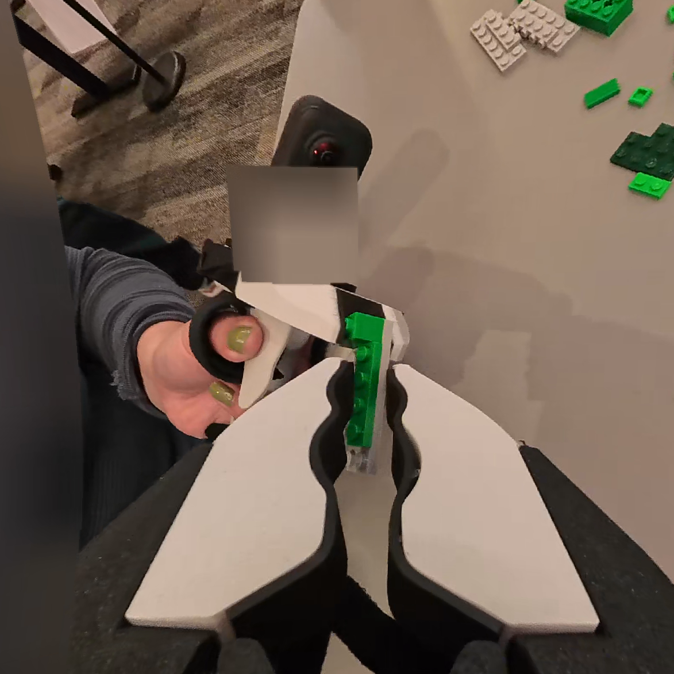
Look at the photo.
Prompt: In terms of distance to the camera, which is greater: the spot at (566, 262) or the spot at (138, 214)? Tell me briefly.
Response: The spot at (138, 214), by depth.

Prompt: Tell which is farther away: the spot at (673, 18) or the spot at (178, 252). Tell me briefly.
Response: I'd go with the spot at (178, 252).

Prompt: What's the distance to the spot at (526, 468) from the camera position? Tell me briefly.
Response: I'd say 8.4 cm.

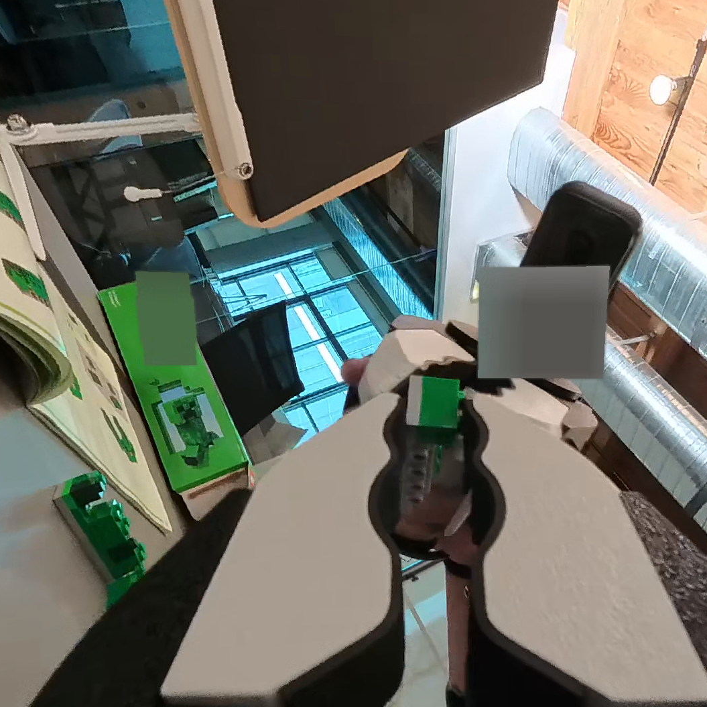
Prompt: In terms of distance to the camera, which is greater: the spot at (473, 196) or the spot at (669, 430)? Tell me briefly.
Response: The spot at (473, 196), by depth.

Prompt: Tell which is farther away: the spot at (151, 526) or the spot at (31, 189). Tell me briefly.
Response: I'd go with the spot at (31, 189).

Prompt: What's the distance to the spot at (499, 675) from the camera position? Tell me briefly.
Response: I'd say 6.3 cm.

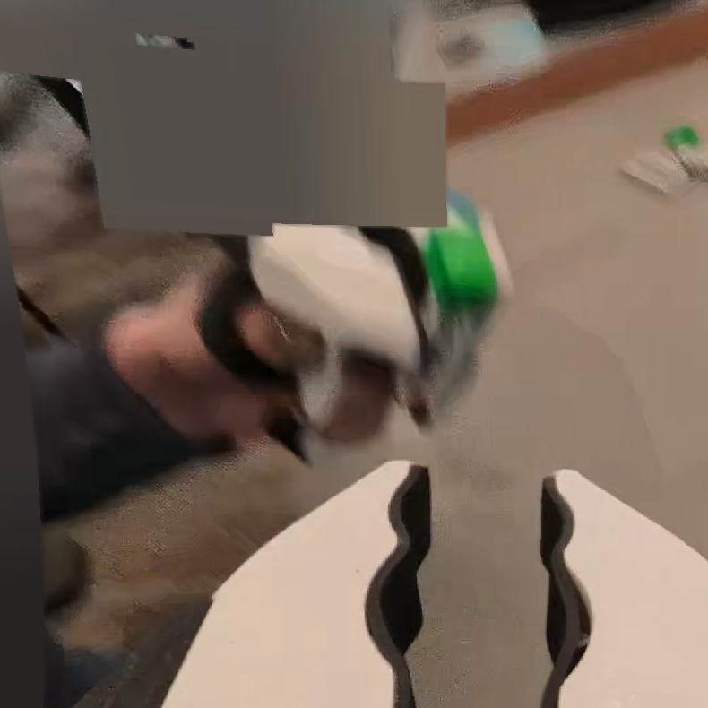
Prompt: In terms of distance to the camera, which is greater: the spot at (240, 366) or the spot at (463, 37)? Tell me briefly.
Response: The spot at (463, 37), by depth.

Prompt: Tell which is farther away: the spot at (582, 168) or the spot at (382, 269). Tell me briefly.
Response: I'd go with the spot at (582, 168).

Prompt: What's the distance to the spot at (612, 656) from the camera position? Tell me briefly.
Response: I'd say 7.6 cm.

